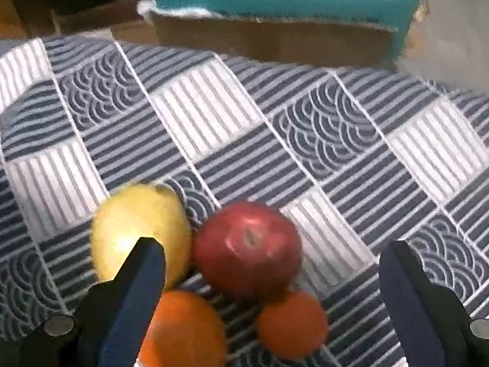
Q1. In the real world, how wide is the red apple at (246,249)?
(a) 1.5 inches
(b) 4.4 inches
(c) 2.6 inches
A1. (c) 2.6 inches

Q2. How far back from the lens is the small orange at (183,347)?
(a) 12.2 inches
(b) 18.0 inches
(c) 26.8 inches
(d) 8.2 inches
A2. (d) 8.2 inches

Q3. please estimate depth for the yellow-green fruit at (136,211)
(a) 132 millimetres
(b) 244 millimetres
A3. (b) 244 millimetres

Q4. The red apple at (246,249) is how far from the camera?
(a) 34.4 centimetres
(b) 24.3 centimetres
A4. (b) 24.3 centimetres

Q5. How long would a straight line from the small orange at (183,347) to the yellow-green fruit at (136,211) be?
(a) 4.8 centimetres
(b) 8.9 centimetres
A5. (b) 8.9 centimetres

